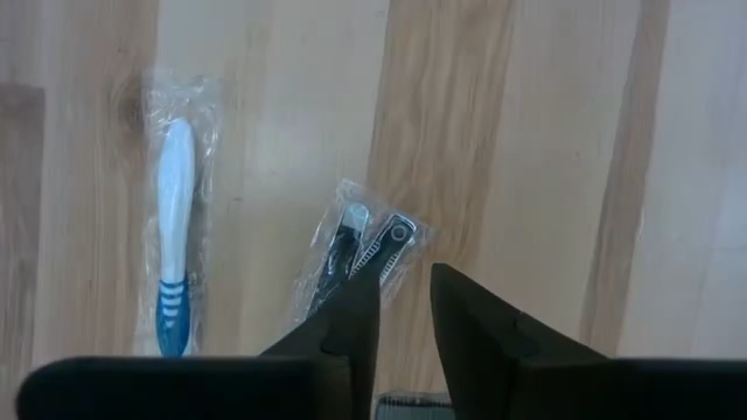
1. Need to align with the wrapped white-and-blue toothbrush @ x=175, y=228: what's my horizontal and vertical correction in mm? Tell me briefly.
Slide 86 millimeters to the left and 2 millimeters up.
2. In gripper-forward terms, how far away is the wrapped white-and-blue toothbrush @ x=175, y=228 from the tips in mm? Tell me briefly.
The wrapped white-and-blue toothbrush @ x=175, y=228: 35 millimeters.
